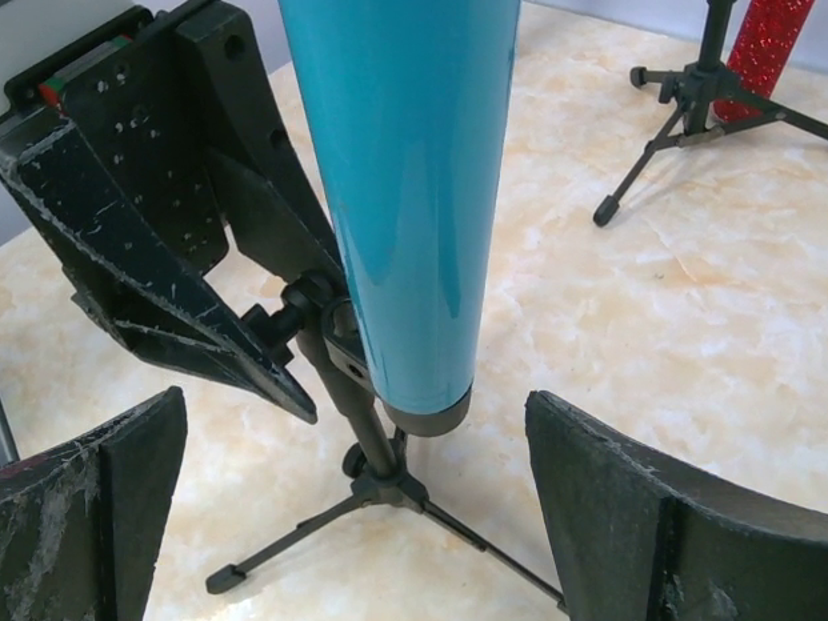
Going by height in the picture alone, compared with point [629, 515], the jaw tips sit higher.
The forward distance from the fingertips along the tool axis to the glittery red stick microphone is 34.1 centimeters.
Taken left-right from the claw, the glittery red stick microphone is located 28.8 centimeters right.
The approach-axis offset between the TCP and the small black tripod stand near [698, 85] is 31.7 centimeters.
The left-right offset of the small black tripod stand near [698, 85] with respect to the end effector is 24.1 centimeters right.
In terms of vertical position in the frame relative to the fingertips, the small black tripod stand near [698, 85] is further up.
